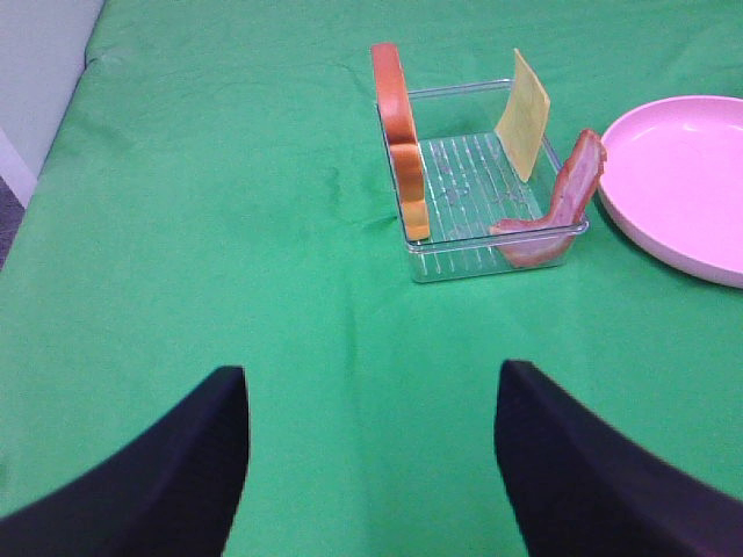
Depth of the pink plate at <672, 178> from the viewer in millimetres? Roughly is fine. About 496mm.
